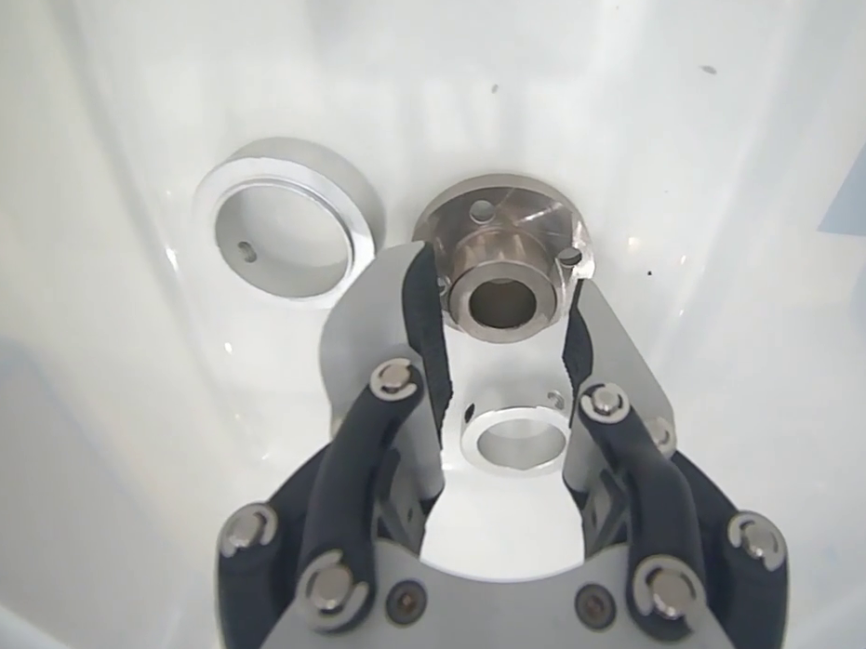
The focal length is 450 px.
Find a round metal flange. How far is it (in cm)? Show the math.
Location: (512, 247)
Opposite edges: (477, 178), (540, 330)
Span in the image = sqrt((540 - 477)^2 + (330 - 178)^2) = 165 px
Physical span: about 4.7 cm
Depth = focal length * physical span / span in the image = 450 * 4.7 / 165 = 12.8 cm
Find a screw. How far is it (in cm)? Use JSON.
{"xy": [594, 602], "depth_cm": 6.0}
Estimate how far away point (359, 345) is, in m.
0.097
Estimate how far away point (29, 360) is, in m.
0.169
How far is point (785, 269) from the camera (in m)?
0.145
